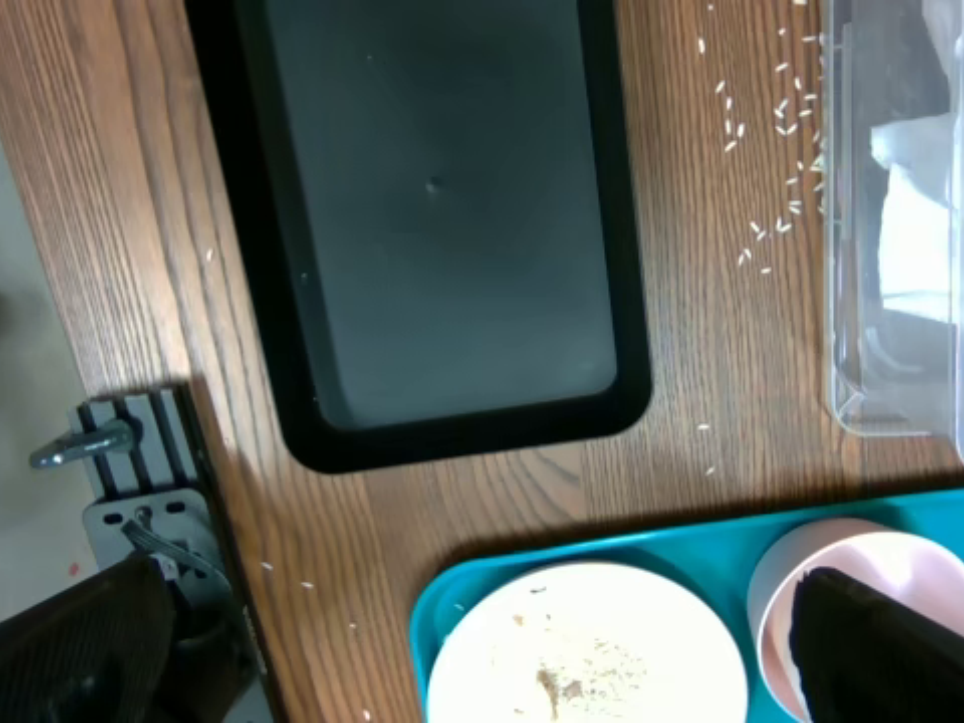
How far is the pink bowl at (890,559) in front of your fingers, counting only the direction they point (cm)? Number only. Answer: 19.1
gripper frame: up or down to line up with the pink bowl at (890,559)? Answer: down
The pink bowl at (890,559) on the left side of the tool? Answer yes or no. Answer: no
